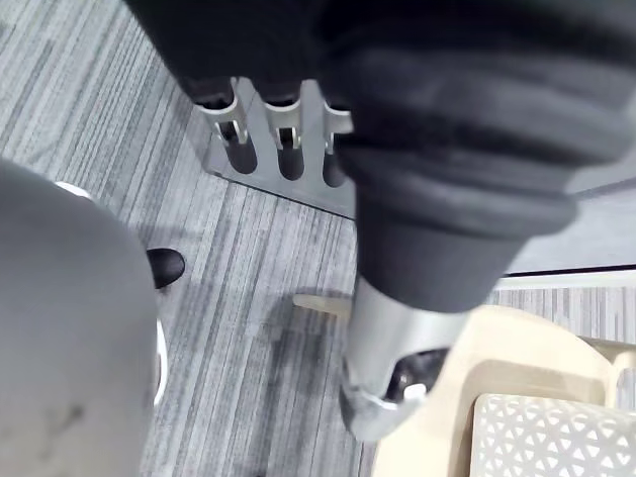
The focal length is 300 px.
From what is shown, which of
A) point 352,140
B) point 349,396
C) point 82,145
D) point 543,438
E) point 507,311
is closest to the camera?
point 352,140

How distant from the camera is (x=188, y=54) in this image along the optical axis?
0.079 metres

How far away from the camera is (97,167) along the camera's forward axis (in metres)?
0.547

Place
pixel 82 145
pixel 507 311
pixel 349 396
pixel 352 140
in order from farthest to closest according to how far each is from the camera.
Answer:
1. pixel 82 145
2. pixel 507 311
3. pixel 349 396
4. pixel 352 140

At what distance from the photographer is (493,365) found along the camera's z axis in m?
0.284

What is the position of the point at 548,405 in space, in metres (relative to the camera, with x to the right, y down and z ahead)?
(0.183, 0.133, 0.235)

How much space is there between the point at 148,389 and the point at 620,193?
591 mm

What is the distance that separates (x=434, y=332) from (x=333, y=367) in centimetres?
64.7

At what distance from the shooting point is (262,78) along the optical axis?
7.9cm

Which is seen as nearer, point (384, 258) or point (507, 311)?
point (384, 258)

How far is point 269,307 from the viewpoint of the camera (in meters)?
0.628

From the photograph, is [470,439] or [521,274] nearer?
[470,439]

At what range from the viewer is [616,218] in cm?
44.5

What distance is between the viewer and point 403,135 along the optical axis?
0.175 feet

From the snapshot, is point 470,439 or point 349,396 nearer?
point 349,396

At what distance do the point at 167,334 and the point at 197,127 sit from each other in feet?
1.321

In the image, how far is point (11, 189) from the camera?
0.086 metres

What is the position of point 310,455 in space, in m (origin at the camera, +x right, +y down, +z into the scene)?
(-0.015, 0.441, 0.611)

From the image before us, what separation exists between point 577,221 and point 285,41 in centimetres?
60.1

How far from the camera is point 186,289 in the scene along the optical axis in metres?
0.573

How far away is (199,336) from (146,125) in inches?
16.03

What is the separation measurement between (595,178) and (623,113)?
0.479 m

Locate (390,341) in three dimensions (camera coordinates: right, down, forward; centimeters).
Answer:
(1.7, 2.4, 7.0)
